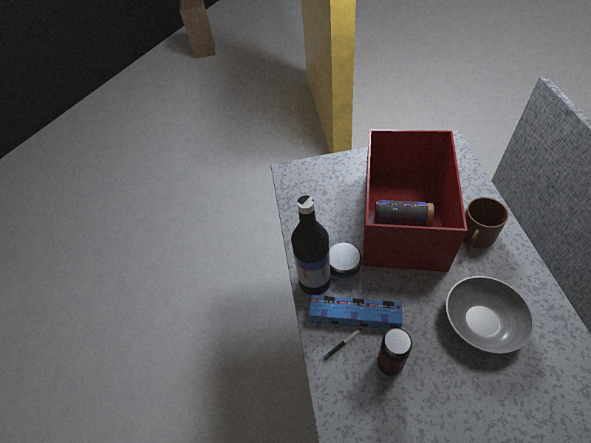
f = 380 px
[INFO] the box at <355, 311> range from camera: 826 mm
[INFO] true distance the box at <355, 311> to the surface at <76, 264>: 1527 mm
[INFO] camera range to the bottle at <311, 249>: 744 mm
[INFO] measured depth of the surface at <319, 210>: 1045 mm
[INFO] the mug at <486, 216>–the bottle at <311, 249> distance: 496 mm
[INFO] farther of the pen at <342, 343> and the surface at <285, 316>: the surface at <285, 316>
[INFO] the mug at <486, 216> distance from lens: 953 mm
